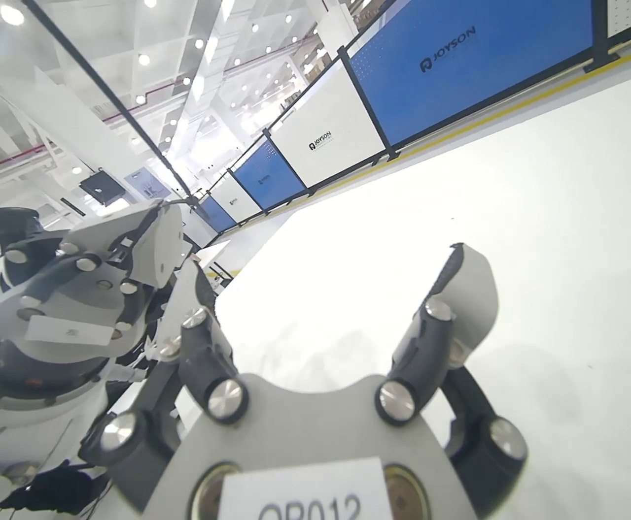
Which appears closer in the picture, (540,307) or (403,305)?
(540,307)

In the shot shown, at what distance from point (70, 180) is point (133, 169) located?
1.803m

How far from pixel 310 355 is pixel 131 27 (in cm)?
707.4

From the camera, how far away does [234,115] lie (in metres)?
6.258

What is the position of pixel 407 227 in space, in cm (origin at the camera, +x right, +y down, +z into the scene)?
(13.3, -3.0, 32.9)

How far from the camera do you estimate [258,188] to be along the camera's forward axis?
358.2 cm

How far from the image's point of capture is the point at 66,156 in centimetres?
438.9

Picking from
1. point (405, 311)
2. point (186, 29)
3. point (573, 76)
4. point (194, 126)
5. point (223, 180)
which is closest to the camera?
point (405, 311)

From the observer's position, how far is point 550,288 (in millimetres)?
167

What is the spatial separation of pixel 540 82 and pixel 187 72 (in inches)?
287.92

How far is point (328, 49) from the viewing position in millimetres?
6507

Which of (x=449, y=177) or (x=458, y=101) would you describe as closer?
(x=449, y=177)

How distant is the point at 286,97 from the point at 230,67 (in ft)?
5.382

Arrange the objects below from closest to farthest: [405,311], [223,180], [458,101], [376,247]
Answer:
[405,311] < [376,247] < [458,101] < [223,180]

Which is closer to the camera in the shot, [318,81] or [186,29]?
[318,81]

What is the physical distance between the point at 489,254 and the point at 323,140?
2.628 meters

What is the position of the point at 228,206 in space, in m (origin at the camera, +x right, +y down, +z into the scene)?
(-1.706, -0.802, 4.254)

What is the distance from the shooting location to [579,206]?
198 mm

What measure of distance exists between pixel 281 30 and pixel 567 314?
8822 millimetres

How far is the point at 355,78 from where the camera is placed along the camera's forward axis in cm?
200.3

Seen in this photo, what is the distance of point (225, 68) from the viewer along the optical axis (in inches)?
233.07

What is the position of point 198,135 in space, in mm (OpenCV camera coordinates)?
(-3328, -3129, 6141)

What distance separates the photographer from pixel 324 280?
14.10 inches
